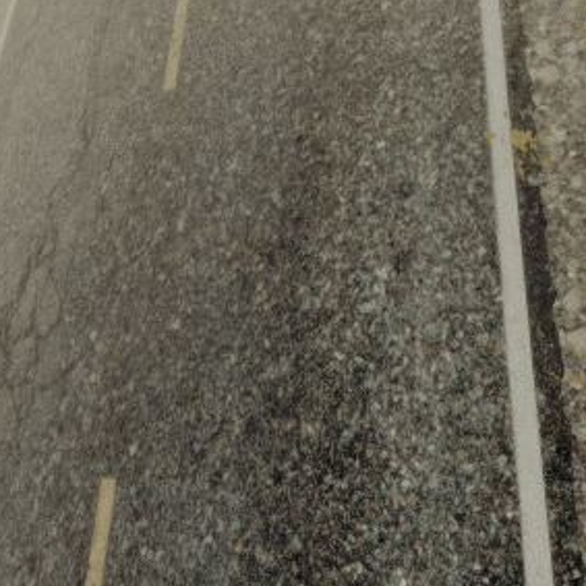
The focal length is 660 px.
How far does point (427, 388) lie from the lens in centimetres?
483

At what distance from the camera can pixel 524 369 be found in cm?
451

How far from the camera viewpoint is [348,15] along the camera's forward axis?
6446 mm

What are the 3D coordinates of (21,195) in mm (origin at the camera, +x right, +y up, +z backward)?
(-3164, 1199, -8420)

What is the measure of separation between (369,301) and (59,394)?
11.0 ft

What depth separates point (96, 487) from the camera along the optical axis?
6177mm

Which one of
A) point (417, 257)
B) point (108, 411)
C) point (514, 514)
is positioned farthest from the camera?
point (108, 411)

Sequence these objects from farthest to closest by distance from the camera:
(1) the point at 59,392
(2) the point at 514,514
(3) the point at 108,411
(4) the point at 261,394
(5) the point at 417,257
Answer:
(1) the point at 59,392 → (3) the point at 108,411 → (4) the point at 261,394 → (5) the point at 417,257 → (2) the point at 514,514

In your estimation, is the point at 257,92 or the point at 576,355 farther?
the point at 257,92

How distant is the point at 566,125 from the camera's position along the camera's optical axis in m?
5.02

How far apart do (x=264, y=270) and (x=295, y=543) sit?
7.41ft

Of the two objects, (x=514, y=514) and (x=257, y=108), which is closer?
(x=514, y=514)

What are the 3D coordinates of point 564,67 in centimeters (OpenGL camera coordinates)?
(229, 191, -520)

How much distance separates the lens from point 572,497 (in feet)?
13.8

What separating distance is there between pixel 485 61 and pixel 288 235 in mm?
2303

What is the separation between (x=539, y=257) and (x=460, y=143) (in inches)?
48.2

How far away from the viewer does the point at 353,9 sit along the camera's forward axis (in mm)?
6444

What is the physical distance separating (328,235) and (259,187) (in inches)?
38.4

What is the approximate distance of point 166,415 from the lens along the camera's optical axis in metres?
6.01

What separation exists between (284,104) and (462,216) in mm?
2331

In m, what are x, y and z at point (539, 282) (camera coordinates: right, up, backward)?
(1.84, 0.08, -4.70)

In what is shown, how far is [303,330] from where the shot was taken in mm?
5539

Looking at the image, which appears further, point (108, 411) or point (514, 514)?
point (108, 411)
